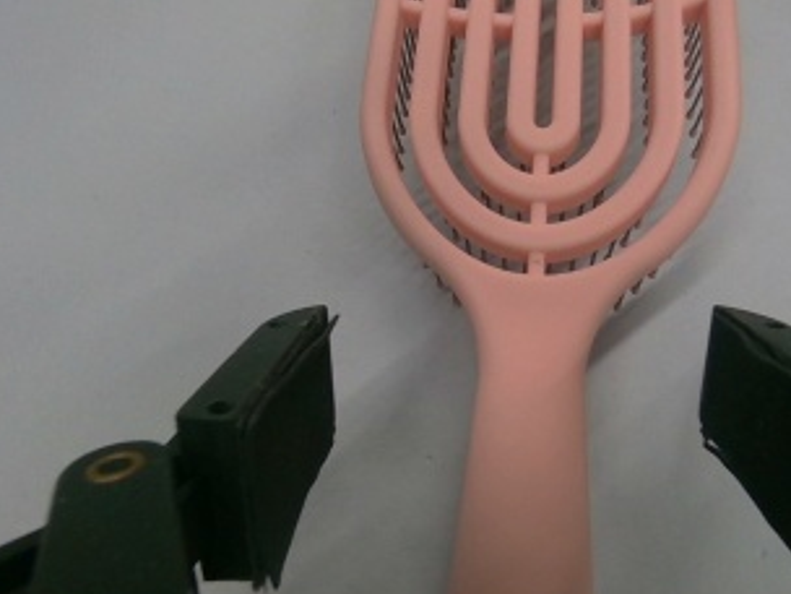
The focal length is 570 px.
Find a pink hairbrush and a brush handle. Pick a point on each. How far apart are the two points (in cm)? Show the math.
Pink hairbrush: pixel (516, 186), depth ~ 10.9 cm
Brush handle: pixel (521, 571), depth ~ 9.2 cm
Offset in the image plane ~ 6.6 cm
Depth offset = 10.9 - 9.2 = 1.7 cm
Total distance = sqrt(offset in the image plane**2 + depth offset**2) = sqrt(6.6**2 + 1.7**2) = 6.8 cm
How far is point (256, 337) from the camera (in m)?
0.084
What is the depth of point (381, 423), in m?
0.125
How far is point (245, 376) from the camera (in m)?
0.072
